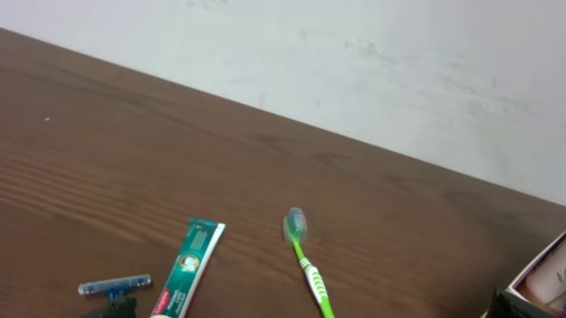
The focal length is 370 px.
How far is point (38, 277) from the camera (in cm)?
25.5
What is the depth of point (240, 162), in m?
0.459
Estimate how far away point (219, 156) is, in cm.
45.6
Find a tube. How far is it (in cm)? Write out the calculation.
Position in the image: (186, 263)
Edge pixels: (165, 285), (191, 296)
Size in the image = sqrt((191 - 165)^2 + (296 - 285)^2) = 28 px
Real size ≈ 2.0 cm
Depth = focal length * real size / size in the image = 370 * 2.0 / 28 = 26.4 cm
